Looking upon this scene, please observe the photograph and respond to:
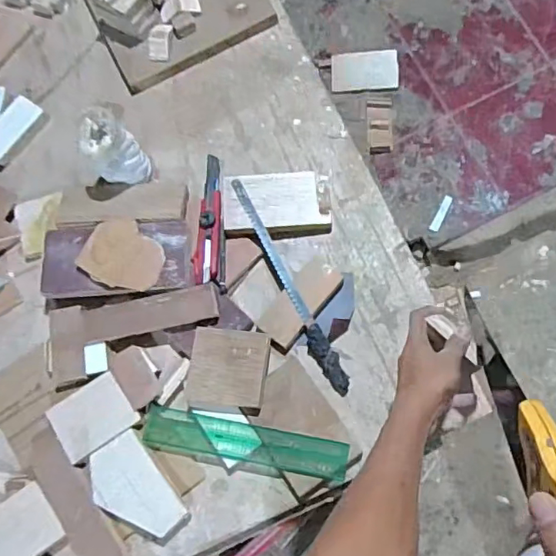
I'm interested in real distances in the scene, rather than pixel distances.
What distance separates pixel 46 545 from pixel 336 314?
450 millimetres

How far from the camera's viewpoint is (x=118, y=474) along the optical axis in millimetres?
668

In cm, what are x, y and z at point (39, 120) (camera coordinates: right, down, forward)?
(-34.0, -22.4, 85.6)

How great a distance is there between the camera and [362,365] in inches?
26.80

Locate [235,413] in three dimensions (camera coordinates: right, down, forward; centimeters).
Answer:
(-5.0, 17.1, 67.2)

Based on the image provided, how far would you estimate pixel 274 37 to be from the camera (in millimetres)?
843

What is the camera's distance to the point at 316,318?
2.252ft

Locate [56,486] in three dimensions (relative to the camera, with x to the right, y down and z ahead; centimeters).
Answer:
(-26.7, 25.9, 67.9)

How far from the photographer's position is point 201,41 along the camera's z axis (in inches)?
33.26

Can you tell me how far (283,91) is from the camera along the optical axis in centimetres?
81.5

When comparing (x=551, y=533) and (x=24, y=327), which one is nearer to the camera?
(x=551, y=533)

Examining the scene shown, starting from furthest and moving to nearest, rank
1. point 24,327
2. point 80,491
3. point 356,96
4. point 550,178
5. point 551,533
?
point 356,96 → point 550,178 → point 24,327 → point 80,491 → point 551,533

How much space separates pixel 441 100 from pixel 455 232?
0.35 m

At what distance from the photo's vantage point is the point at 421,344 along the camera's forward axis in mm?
559

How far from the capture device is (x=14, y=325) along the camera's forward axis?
0.76 m

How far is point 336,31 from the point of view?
150.0 centimetres

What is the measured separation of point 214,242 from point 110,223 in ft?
0.45

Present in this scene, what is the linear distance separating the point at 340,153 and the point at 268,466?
0.44m

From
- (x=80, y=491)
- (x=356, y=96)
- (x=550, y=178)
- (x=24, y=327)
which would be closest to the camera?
(x=80, y=491)

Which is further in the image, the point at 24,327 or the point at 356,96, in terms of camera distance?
the point at 356,96

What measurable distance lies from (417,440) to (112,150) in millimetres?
513

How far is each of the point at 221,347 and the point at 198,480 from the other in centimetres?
16.9

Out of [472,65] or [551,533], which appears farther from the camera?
[472,65]
